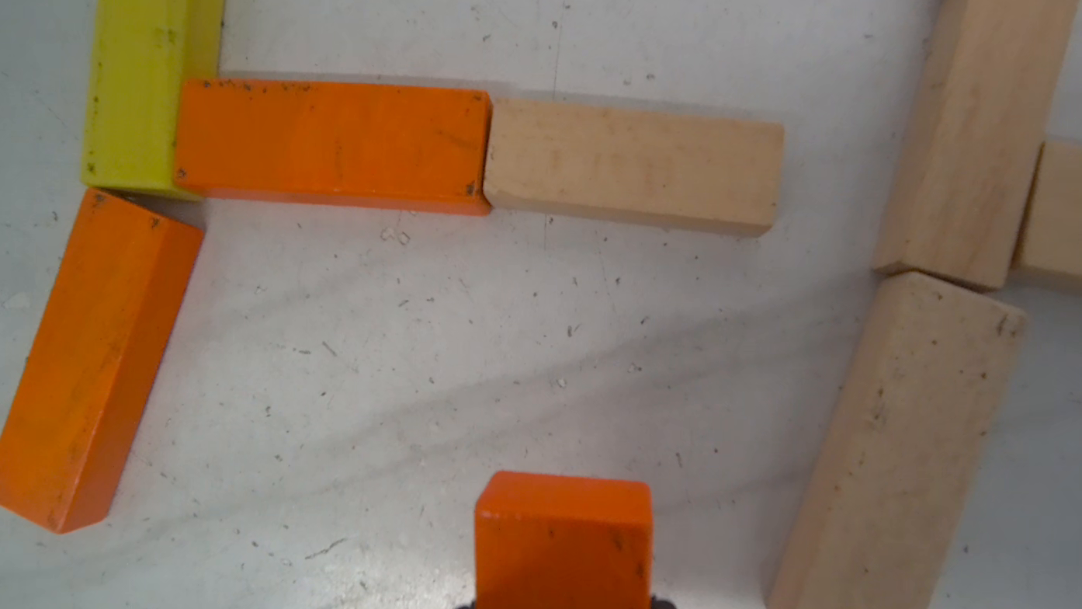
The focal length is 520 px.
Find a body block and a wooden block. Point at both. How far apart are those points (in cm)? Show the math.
Body block: pixel (630, 165), depth ≈ 13.6 cm
Wooden block: pixel (902, 468), depth ≈ 12.5 cm
Difference across the image ≈ 9.5 cm
Depth difference = 13.6 − 12.5 = 1.1 cm
Distance = √(difference across the image² + depth difference²) = √(9.5² + 1.1²) = 9.6 cm
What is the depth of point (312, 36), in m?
0.161
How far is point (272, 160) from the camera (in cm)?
14.6
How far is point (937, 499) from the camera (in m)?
0.124
